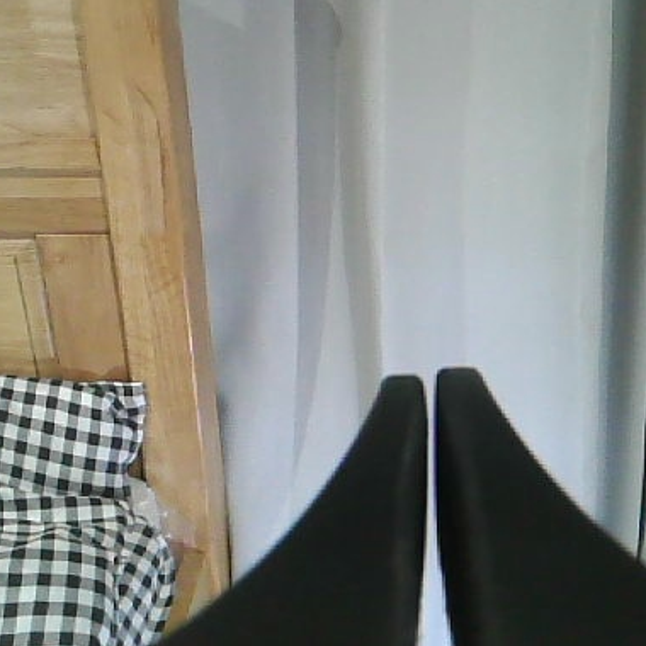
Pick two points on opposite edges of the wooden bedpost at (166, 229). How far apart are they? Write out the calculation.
Physical size ≈ 7.4 cm
Edge pixels: (110, 235), (198, 226)
Size in pixels = √((198 − 110)² + (235 − 226)²) = 88 px
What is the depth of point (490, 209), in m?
0.836
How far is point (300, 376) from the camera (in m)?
0.884
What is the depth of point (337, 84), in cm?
80.6
